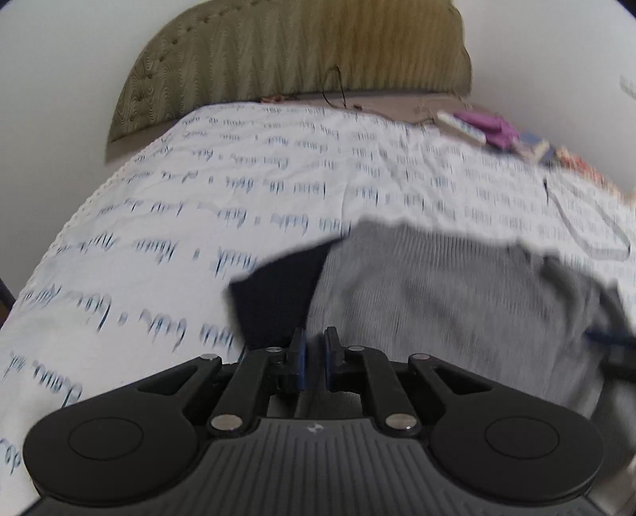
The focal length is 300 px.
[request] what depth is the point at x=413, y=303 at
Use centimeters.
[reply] 19.2
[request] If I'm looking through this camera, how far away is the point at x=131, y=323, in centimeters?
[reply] 17.1
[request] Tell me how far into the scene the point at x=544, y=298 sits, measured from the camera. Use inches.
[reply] 8.7
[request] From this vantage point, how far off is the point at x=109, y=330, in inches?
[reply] 6.4
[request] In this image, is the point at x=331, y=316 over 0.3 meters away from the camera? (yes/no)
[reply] no
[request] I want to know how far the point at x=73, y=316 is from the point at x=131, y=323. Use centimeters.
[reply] 5.1
